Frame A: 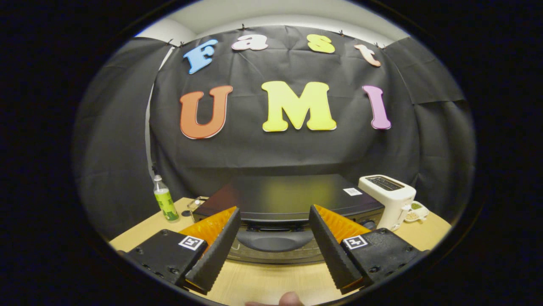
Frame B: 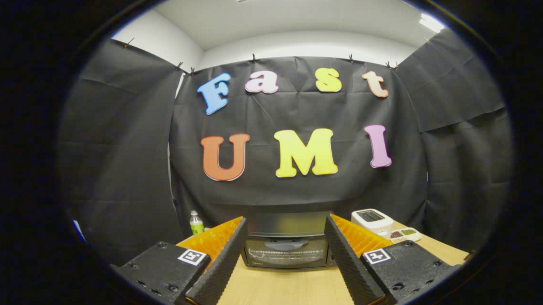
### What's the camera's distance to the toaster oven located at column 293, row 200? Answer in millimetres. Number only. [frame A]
235

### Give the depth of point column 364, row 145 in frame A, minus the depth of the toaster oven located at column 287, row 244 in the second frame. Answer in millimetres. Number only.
217

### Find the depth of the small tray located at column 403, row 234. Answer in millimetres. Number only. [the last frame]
420

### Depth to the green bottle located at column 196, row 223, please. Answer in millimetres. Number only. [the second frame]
542

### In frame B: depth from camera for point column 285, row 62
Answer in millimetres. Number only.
1059

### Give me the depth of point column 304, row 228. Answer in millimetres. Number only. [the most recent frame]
411

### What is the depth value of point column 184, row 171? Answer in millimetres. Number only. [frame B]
880

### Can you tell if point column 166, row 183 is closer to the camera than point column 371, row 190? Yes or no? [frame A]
No.

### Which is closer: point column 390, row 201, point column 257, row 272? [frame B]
point column 257, row 272

